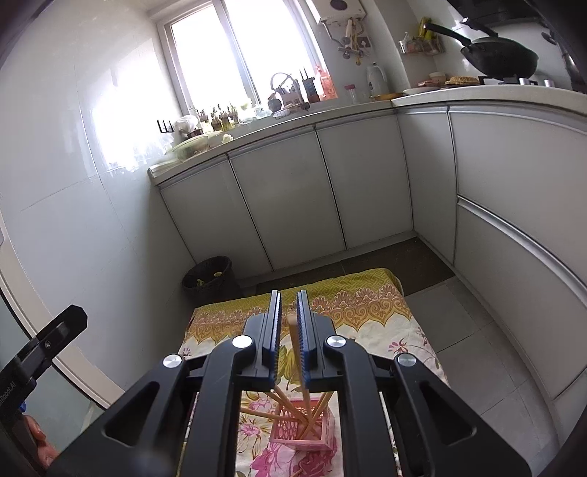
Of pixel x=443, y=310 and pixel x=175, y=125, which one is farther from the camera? Pixel x=175, y=125
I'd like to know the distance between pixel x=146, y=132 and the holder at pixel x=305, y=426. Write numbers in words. One hundred thirty-five centimetres
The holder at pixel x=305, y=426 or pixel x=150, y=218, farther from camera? Pixel x=150, y=218
